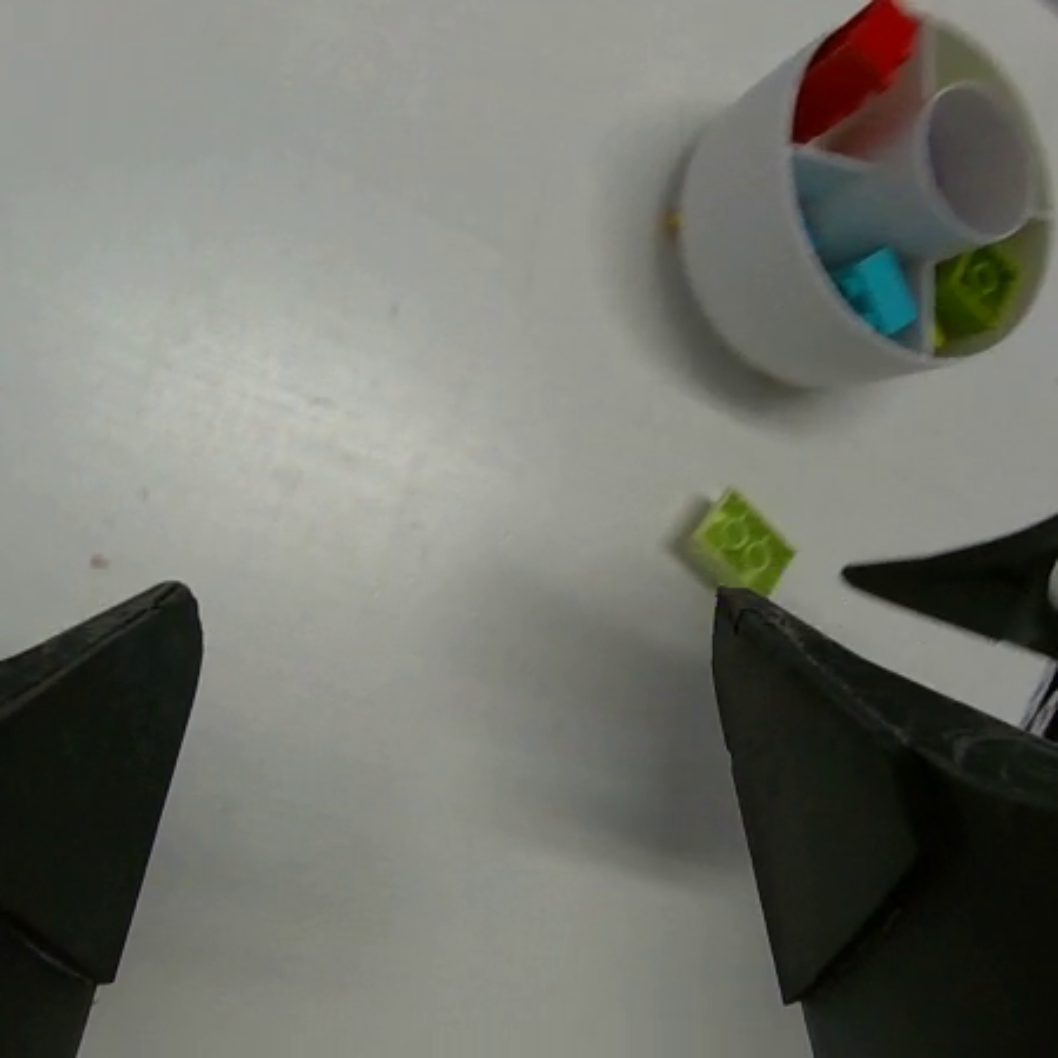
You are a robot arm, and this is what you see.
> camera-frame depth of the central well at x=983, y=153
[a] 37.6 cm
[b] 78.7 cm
a
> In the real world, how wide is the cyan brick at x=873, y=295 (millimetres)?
25 mm
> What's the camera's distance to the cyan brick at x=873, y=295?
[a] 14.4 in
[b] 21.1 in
a
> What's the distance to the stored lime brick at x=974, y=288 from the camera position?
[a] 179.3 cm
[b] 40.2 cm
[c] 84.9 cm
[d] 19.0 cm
b
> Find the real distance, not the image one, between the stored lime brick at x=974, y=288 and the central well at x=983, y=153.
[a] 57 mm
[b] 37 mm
a
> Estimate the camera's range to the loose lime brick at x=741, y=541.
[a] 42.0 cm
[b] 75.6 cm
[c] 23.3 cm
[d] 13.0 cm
a
